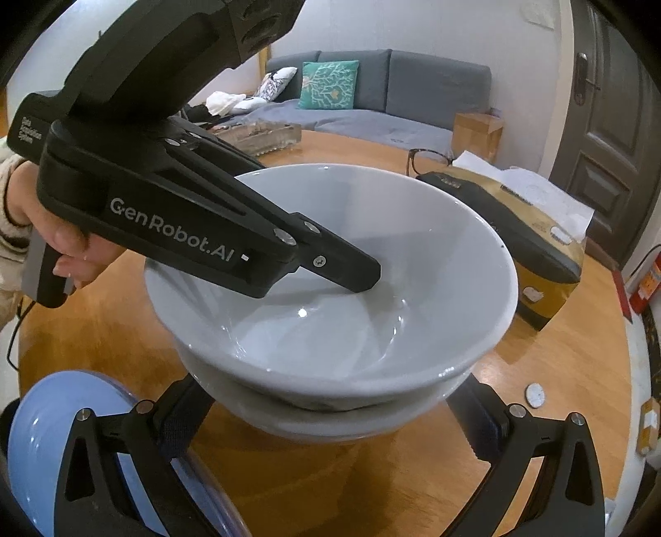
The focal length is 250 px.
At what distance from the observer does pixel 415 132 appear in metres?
0.98

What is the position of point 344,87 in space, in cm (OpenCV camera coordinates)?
(7.9, -119.6, 124.3)

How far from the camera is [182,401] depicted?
0.07m

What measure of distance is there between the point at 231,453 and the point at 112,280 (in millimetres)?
215

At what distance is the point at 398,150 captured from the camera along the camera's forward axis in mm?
424

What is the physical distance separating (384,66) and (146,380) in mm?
1690

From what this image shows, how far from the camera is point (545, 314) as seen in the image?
0.14 m

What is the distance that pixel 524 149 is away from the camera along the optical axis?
971mm

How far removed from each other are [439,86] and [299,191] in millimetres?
1440

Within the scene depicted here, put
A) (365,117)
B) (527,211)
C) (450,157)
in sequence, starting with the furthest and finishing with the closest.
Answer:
(365,117) > (450,157) > (527,211)

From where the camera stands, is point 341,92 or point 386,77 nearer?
point 386,77

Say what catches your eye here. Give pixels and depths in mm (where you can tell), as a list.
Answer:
- round wooden table [578, 355]
- light blue plate [45, 438]
- glass dish [269, 136]
- coin [534, 395]: 117 mm

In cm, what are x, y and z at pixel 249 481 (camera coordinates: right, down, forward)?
(-4.2, 10.2, 9.5)

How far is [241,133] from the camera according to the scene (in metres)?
0.45

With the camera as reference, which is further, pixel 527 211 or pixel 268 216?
pixel 527 211

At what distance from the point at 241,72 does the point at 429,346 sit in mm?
2400

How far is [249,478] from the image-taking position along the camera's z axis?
0.10m

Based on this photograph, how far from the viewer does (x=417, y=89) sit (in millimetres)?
1056
